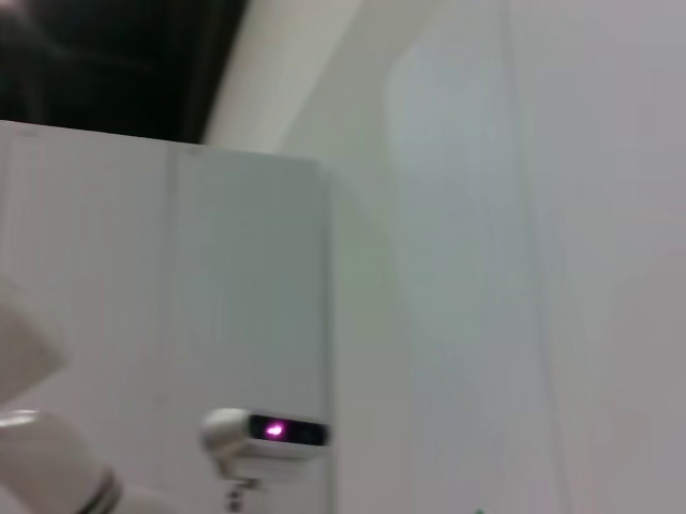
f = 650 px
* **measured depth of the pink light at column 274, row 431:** 0.45 m
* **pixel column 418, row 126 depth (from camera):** 1.00 m
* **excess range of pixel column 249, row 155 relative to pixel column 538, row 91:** 0.68 m
